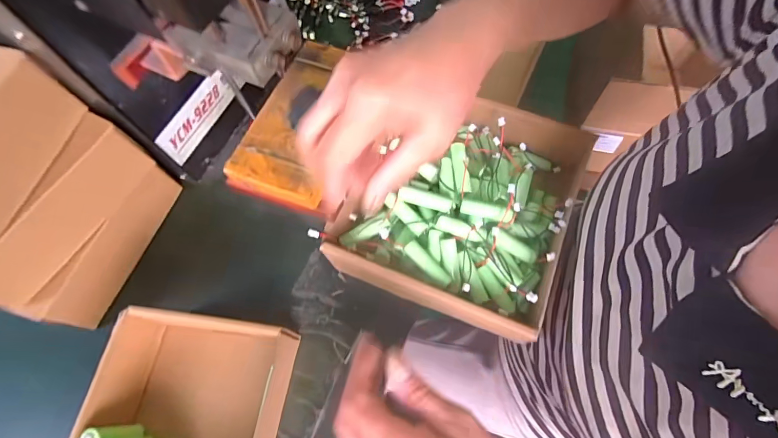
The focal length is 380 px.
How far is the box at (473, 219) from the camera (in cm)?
36.3
